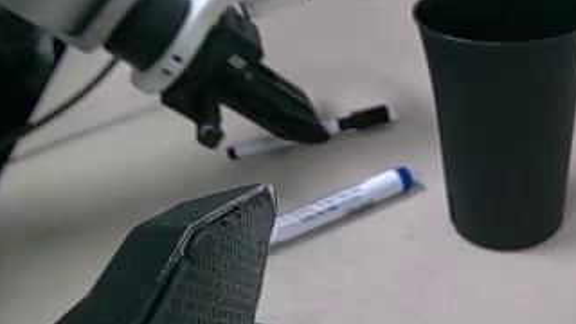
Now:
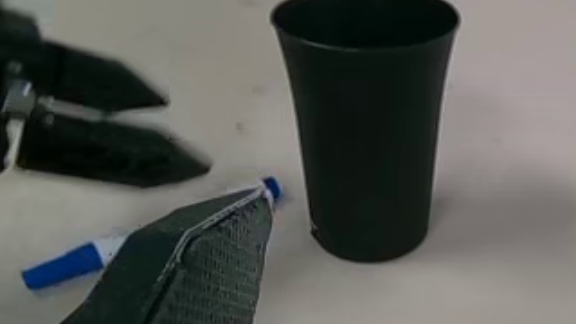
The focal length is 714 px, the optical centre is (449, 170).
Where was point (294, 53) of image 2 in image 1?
[435, 48]
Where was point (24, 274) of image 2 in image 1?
hidden
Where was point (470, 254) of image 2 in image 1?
out of view
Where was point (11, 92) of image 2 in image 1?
moved
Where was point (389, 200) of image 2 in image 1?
[526, 190]
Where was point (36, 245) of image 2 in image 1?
hidden
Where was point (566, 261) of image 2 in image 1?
out of view
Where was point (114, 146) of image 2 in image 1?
moved
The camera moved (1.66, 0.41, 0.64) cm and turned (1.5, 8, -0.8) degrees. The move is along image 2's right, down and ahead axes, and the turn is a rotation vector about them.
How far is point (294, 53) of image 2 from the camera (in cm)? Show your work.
Match in image 1: (435, 48)
Lens distortion: small
Without the rotation = (435, 48) rotated by (-1.5, -8, 0.8) degrees = (336, 65)
Disparity in x = 336 - 294 = 42 px
Pixels from centre = 336 - 449 = -113 px
Depth = (focal length × move right - pixels from centre × move ahead) / disparity = (714 × 1.66 - (-113) × 0.64) / 42 = (1185.24 - (-72.32)) / 42 = 1257.56 / 42 = 29.9 cm
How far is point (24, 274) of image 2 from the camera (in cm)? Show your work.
Match in image 1: hidden, so can't triangulate
Depth ≈ 30.3 cm
